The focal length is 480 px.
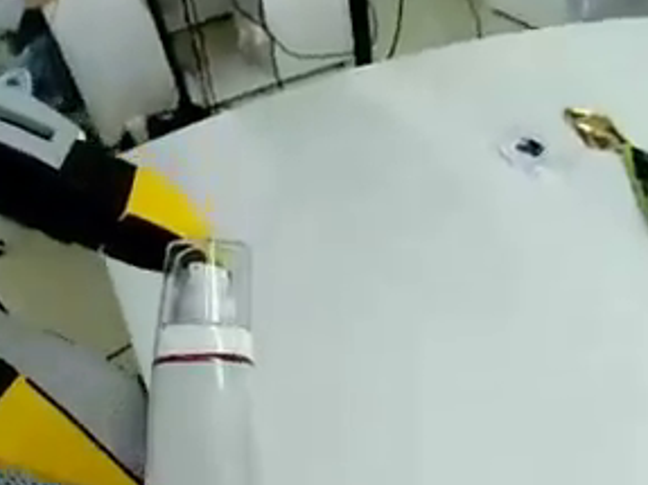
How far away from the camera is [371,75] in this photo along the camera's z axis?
0.483m

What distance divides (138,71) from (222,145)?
4.701 feet

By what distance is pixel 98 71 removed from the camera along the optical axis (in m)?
1.533

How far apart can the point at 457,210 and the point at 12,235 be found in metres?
1.707

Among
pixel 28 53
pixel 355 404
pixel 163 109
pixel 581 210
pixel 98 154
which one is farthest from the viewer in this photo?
pixel 163 109

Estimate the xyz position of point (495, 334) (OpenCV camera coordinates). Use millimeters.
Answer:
(99, 48, 255)

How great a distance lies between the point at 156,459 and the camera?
0.099 m

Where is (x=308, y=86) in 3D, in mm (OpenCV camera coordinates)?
(-10, -159, 471)

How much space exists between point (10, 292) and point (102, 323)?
1.363 feet

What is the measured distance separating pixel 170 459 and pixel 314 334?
165 millimetres

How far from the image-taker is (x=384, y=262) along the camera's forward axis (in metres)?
0.296

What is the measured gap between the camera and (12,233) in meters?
1.511

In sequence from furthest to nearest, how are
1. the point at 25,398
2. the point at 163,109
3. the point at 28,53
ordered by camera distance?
1. the point at 163,109
2. the point at 28,53
3. the point at 25,398

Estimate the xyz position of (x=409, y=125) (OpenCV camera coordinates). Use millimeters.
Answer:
(78, -102, 407)

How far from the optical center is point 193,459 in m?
0.098

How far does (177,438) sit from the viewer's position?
102mm

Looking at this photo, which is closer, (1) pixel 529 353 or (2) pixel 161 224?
(2) pixel 161 224

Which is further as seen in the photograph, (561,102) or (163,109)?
(163,109)

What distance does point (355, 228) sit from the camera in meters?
0.318

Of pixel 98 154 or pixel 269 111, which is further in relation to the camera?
pixel 269 111

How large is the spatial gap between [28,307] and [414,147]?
4.418ft

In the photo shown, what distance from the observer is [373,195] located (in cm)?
34.2

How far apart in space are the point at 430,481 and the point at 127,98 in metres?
1.767
